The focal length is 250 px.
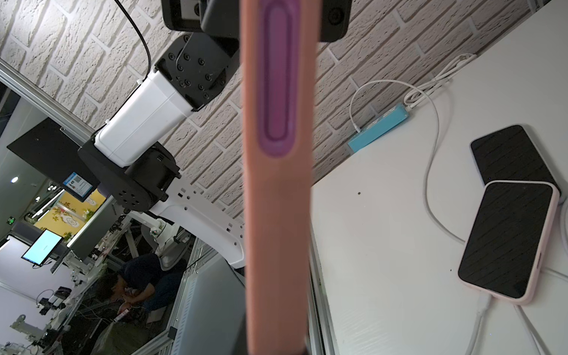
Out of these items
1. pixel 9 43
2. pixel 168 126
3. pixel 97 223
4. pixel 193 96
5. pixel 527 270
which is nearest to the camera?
pixel 193 96

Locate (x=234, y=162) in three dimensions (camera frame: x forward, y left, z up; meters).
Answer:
(0.775, 0.156, 0.046)

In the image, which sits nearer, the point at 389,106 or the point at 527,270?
the point at 527,270

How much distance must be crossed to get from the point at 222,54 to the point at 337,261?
1.464ft

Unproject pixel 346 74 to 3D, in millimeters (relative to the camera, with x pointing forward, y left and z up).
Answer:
(657, -161, 250)

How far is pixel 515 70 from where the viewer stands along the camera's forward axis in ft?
1.67

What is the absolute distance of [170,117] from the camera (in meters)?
0.28

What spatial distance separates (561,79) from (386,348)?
493mm

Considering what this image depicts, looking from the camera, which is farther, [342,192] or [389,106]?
[389,106]

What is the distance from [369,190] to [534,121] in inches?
11.34

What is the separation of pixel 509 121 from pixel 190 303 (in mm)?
964

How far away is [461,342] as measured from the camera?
32.8cm

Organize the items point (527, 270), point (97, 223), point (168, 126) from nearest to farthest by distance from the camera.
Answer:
point (168, 126) → point (527, 270) → point (97, 223)

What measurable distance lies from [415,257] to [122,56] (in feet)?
2.49

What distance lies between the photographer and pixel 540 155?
0.38m

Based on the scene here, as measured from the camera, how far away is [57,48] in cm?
58.6

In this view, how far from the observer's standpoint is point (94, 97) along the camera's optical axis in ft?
2.14

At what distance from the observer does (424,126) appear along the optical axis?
0.59m

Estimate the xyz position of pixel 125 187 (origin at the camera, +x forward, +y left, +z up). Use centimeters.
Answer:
(35.8, 23.2, -1.3)

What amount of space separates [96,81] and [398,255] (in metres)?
0.80

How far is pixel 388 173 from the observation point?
22.87 inches

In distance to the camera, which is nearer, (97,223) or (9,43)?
(9,43)

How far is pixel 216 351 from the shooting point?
2.067 ft
